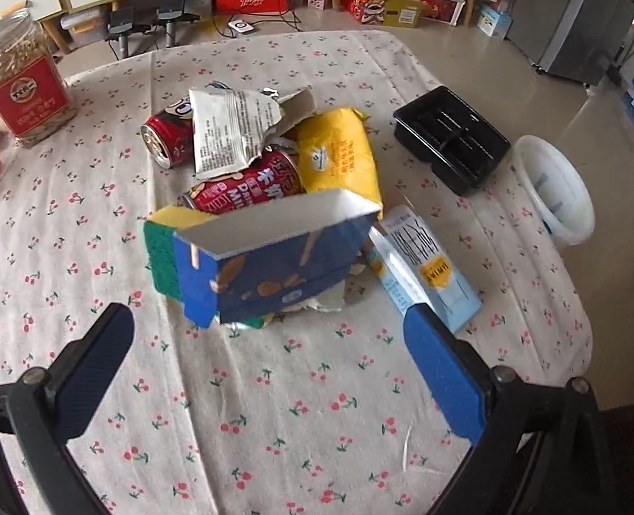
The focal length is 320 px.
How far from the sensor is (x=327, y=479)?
195 millimetres

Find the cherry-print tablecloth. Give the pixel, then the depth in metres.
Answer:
(281, 411), 0.212 metres

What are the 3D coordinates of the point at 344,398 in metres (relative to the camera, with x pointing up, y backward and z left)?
(-0.105, -0.223, -0.023)

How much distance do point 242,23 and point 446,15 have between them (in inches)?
39.91

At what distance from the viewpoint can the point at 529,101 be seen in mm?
1036

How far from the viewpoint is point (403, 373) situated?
0.236 metres

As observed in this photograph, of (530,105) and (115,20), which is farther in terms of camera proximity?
(530,105)

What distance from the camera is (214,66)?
339 mm

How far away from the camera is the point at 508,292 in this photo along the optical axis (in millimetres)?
277

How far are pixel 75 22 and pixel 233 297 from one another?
1259mm

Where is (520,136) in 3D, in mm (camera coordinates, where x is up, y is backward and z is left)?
(383, -906, -729)

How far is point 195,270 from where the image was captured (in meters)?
0.136

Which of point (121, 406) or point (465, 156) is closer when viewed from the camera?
point (121, 406)

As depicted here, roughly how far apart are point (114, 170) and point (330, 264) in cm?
23.2

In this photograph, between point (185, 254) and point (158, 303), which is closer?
point (185, 254)

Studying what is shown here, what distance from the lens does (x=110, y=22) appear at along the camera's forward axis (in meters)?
0.701

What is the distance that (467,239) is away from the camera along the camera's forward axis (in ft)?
0.963

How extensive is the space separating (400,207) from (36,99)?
0.388 m
